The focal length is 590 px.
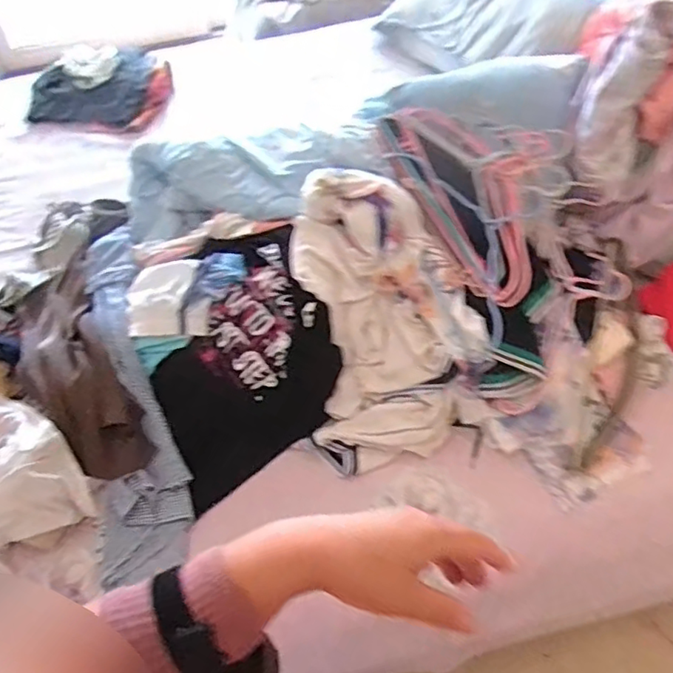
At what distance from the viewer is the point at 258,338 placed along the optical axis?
1029 millimetres

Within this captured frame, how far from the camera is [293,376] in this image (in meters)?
1.032

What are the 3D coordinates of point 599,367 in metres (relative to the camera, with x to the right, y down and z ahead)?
(0.448, 0.054, 1.012)

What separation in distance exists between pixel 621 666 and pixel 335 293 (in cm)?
89.2

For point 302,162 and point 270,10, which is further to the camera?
point 270,10

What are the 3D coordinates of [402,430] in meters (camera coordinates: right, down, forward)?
(0.113, 0.162, 1.017)

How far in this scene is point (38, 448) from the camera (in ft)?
3.148

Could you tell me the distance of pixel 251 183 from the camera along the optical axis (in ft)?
3.778

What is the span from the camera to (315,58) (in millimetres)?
1754

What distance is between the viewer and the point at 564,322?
40.55 inches

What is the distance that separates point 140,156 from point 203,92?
613 mm

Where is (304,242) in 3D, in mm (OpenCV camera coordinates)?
(-57, -168, 1055)

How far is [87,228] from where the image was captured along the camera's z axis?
1.329m

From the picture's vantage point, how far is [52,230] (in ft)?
4.323

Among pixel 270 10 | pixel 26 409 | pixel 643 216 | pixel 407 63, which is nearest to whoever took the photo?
pixel 26 409

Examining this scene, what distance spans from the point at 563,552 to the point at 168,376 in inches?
28.21

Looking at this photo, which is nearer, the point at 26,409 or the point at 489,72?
the point at 26,409

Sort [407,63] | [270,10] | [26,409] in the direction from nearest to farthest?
[26,409] → [407,63] → [270,10]

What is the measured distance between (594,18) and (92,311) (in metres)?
1.236

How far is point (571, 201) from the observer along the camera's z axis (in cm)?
107.2

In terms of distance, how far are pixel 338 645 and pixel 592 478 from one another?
515 mm

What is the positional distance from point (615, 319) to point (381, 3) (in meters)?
1.496

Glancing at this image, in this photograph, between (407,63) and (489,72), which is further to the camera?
(407,63)
